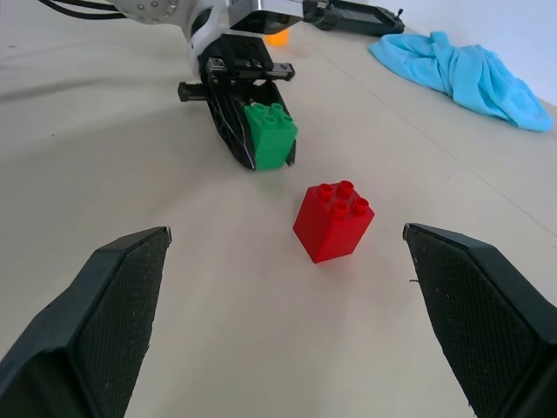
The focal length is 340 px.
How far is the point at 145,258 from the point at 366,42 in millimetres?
699

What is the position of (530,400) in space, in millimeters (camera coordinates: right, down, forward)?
(44, 33, 59)

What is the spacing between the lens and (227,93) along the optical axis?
269 millimetres

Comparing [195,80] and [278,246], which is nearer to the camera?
[278,246]

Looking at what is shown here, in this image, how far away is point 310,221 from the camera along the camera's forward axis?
0.220 m

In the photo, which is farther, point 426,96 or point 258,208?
point 426,96

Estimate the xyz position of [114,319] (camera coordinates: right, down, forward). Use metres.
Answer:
(-0.031, 0.022, 0.066)

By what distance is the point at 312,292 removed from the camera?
8.08 inches

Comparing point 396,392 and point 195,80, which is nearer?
point 396,392

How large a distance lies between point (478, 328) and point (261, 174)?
218 millimetres

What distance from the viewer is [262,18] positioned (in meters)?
0.250

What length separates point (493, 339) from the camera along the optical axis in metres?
0.065

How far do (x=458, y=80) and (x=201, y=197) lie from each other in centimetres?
46.9

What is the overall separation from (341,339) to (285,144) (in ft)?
0.505

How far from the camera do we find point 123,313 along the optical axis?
6.9cm

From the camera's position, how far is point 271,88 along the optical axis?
29.8 centimetres

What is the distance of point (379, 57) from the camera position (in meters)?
0.593

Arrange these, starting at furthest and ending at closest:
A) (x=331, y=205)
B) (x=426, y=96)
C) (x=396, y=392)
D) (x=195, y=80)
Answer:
(x=426, y=96) → (x=195, y=80) → (x=331, y=205) → (x=396, y=392)

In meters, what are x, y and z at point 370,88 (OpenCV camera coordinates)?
(0.133, -0.166, 0.480)

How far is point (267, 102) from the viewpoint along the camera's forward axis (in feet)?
0.966

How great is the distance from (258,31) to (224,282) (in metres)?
0.203

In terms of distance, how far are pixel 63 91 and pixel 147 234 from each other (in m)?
0.280

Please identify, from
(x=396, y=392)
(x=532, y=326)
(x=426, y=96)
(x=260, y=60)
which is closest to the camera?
(x=532, y=326)
